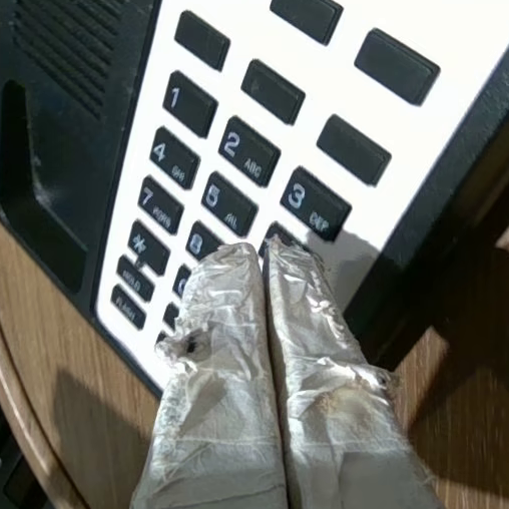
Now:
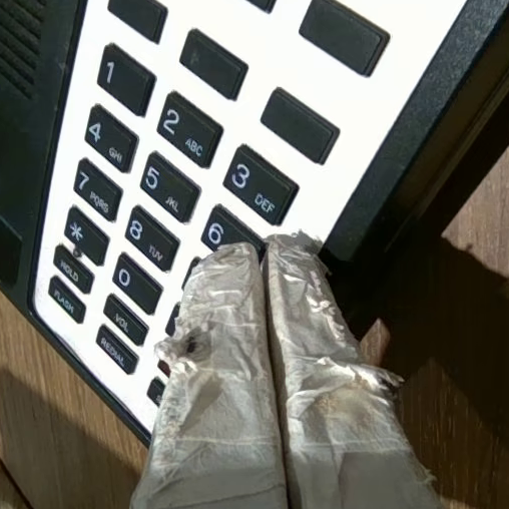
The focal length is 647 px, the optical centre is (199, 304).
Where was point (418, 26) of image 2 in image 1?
[466, 61]
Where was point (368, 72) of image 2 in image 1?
[418, 102]
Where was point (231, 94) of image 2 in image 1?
[289, 120]
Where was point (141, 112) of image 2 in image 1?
[204, 134]
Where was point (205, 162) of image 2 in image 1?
[263, 182]
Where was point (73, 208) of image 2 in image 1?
[137, 222]
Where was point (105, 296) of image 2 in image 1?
[165, 304]
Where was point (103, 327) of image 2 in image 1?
[162, 333]
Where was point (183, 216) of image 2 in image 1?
[241, 232]
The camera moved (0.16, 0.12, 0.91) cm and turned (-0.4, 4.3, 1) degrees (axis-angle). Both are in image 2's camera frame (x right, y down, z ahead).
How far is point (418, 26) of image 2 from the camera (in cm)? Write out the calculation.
Same point in image 1: (466, 61)
Lens distortion: small
Corrected for the turn = (466, 61) rotated by (0.4, -4.3, -1) degrees = (407, 58)
Shift in y = 58 - 26 = 32 px
Pixels from centre = 58 - 304 = -246 px
Depth = (focal length * move down - pixels from centre * move ahead) / shift = (647 * 0.12 - (-246) * 0.91) / 32 = (77.64 - (-223.86)) / 32 = 301.5 / 32 = 9.4 cm
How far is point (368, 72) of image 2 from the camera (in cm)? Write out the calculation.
Same point in image 1: (418, 102)
Lens distortion: small
Corrected for the turn = (418, 102) rotated by (0.4, -4.3, -1) degrees = (362, 98)
Shift in y = 98 - 72 = 26 px
Pixels from centre = 98 - 304 = -206 px
Depth = (focal length * move down - pixels from centre * move ahead) / shift = (647 * 0.12 - (-206) * 0.91) / 26 = (77.64 - (-187.46)) / 26 = 265.1 / 26 = 10.2 cm
